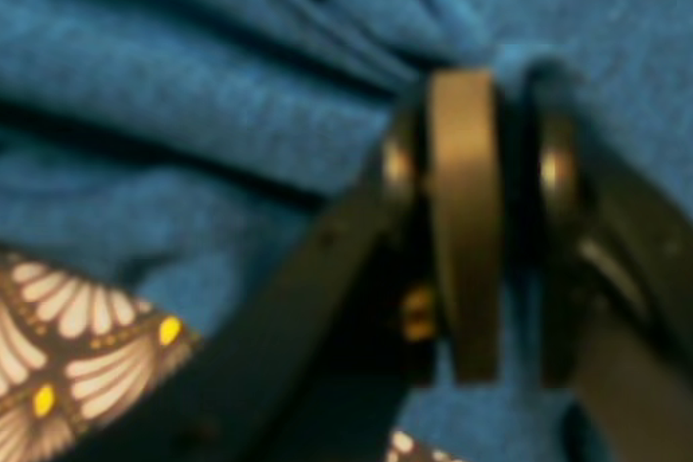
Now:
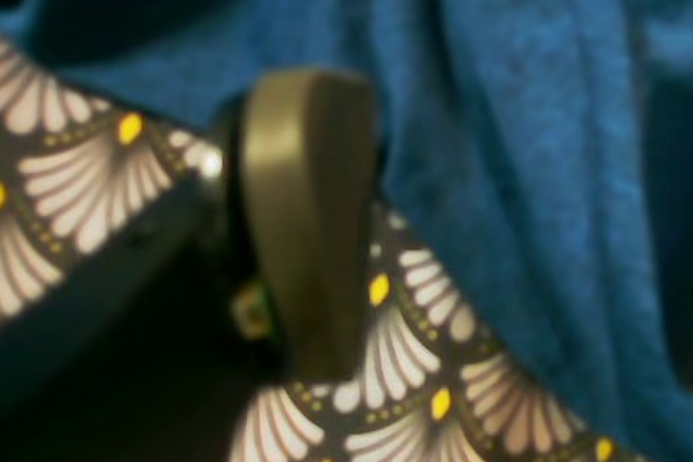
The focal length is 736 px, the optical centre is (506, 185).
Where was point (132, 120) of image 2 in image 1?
hidden
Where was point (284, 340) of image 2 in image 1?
on the gripper
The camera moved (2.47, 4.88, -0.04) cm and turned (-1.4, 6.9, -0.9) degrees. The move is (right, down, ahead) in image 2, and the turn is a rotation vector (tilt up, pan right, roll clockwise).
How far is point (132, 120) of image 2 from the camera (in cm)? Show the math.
Same point in image 1: hidden, so can't triangulate
Estimated depth ≈ 14.8 cm
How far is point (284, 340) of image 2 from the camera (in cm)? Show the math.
Same point in image 1: it moves with the camera, so can't triangulate
Estimated depth ≈ 8.9 cm
